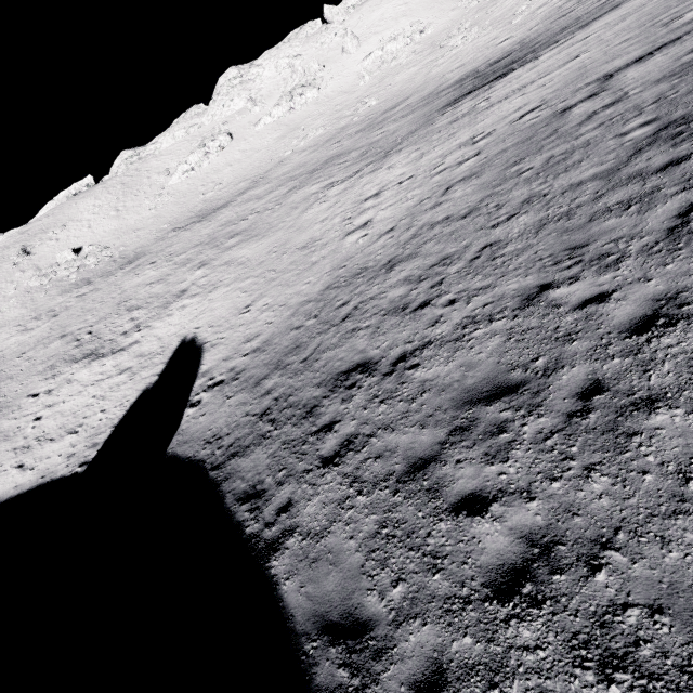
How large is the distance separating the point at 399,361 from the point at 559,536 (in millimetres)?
4999

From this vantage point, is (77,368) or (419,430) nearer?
(419,430)

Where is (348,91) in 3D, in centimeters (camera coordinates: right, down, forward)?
(23, -3670, 4988)

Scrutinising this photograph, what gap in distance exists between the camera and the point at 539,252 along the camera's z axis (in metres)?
8.00

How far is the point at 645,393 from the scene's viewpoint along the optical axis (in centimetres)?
448

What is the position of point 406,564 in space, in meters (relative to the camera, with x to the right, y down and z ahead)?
(0.84, 3.04, 4.82)

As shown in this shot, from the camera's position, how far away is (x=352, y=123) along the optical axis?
138 ft

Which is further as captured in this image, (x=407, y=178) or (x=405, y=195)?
(x=407, y=178)

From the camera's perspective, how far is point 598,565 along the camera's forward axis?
141 inches

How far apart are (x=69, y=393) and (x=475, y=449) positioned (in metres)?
25.5

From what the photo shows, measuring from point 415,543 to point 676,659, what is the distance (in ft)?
9.01

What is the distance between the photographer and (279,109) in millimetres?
53188

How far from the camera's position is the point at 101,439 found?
16578mm

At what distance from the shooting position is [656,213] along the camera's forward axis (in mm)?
6594

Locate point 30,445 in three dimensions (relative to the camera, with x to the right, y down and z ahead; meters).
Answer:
(-17.45, 5.48, 19.16)

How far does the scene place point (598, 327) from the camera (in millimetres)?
5648

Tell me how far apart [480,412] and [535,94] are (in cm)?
1696

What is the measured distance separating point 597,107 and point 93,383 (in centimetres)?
2800

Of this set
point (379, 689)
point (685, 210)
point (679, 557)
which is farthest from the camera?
point (685, 210)

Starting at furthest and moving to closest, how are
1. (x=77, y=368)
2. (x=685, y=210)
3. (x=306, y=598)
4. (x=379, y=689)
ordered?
(x=77, y=368) > (x=685, y=210) > (x=306, y=598) > (x=379, y=689)

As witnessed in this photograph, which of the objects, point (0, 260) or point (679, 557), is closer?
point (679, 557)

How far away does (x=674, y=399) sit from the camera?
423 cm

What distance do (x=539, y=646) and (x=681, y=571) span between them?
1492 millimetres
